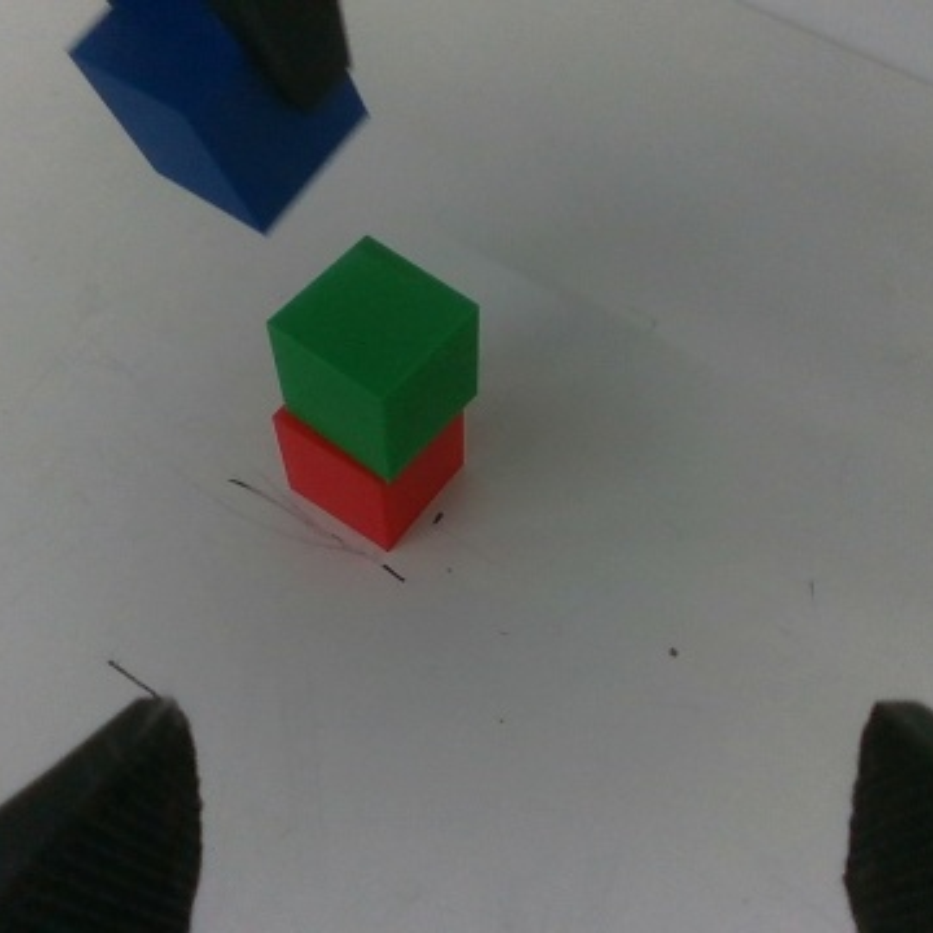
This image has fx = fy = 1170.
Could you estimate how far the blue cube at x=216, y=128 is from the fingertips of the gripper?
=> About 215 mm.
